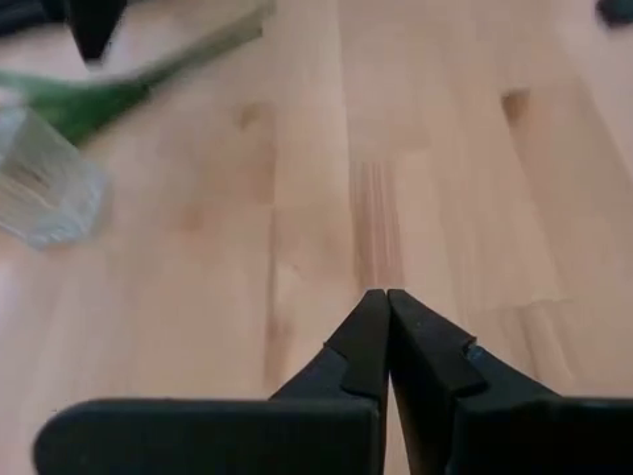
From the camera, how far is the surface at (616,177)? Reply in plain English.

The surface at (616,177) has a depth from the camera of 199 mm.

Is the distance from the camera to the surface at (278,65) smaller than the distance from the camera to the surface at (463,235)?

No

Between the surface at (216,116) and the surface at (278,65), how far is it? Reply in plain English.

The distance from the surface at (278,65) to the surface at (216,116) is 63 mm.

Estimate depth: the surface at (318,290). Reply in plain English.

The camera is separated from the surface at (318,290) by 218 mm.

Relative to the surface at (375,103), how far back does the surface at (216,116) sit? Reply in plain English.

From the viewpoint, the surface at (216,116) is farther than the surface at (375,103) by approximately 43 mm.

